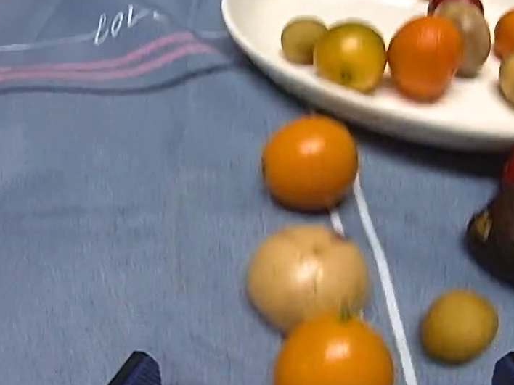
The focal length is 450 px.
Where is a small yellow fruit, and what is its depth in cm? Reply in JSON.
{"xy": [459, 326], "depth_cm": 13.9}
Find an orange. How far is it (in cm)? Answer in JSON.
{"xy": [334, 365], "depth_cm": 11.4}
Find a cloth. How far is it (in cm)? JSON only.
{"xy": [40, 199], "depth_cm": 17.6}
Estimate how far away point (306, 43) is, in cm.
22.9
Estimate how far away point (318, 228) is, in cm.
15.1
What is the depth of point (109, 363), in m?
0.137
